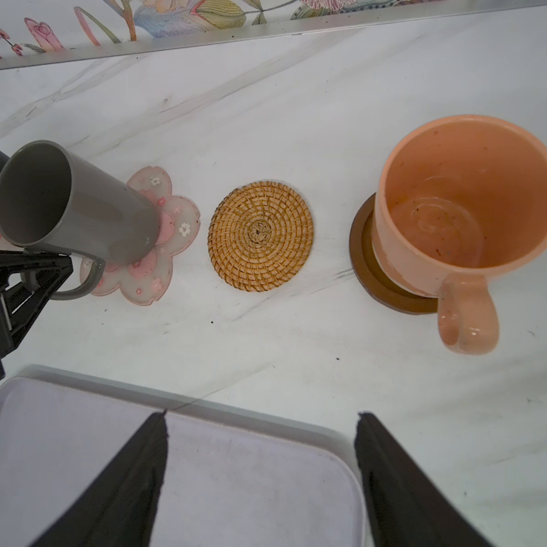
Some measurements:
Q: The pink flower coaster at pixel (x=176, y=223): left or right of the hand?
A: left
Q: How far ahead of the fingertips, along the approach axis, is the grey mug at pixel (x=70, y=199)?
A: 15.6 centimeters
Q: What horizontal-and-vertical displacement aligns the gripper with the grey mug at pixel (x=70, y=199)?
A: left by 14.1 centimeters and up by 2.6 centimeters
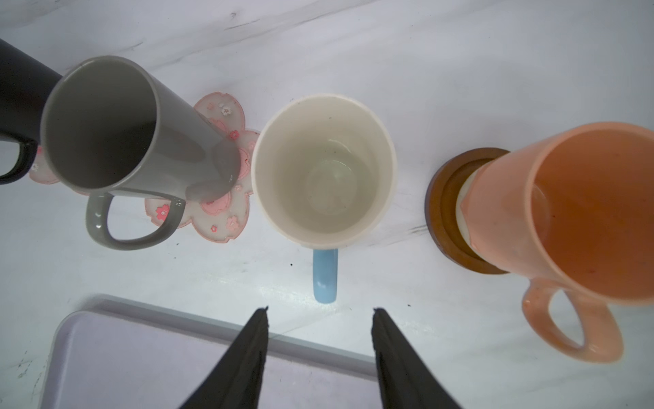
Q: The peach mug at pixel (x=573, y=212): left or right of the hand?
A: right
Q: How far ahead of the fingertips, along the approach axis, is the brown coaster at pixel (x=445, y=212)?
A: 12.3 centimeters
Q: What horizontal-and-vertical displacement aligns the gripper with the grey mug at pixel (x=116, y=130)?
A: left by 15.3 centimeters and up by 5.3 centimeters
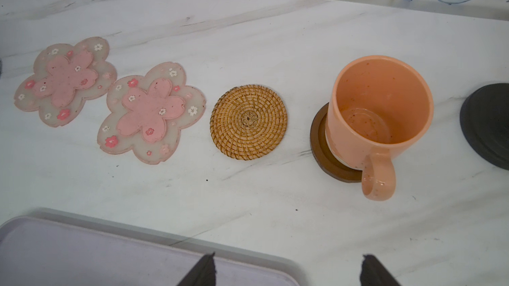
Q: The brown coaster at pixel (x=325, y=155): left or right of the hand?
A: right
Q: How far ahead of the fingertips, along the approach axis, is the peach mug at pixel (x=379, y=113)?
A: 20.7 centimeters
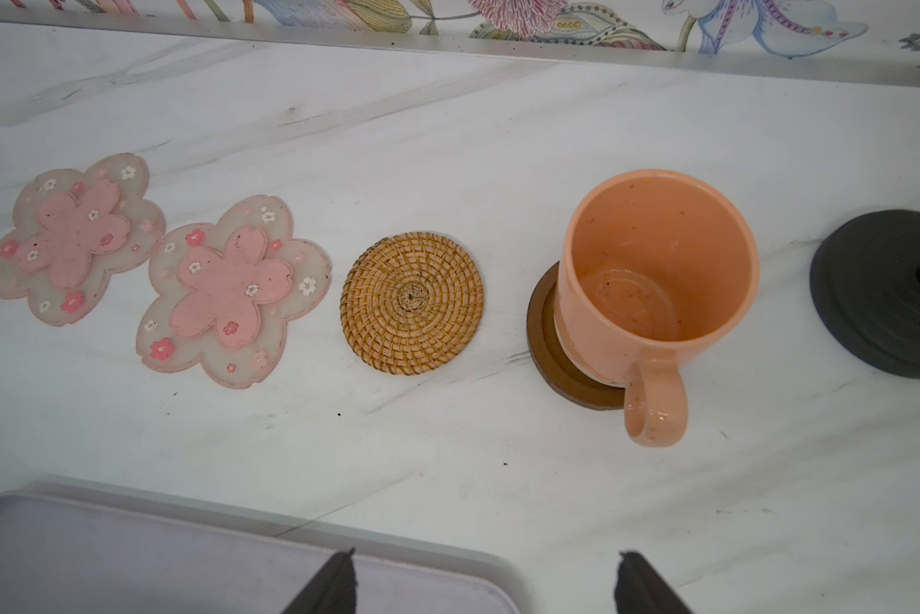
Q: The peach mug at pixel (x=657, y=270): left or right of the hand?
A: right
Q: How far ahead of the fingertips, along the approach axis, is the brown coaster at pixel (x=546, y=353)?
A: 18.7 centimeters
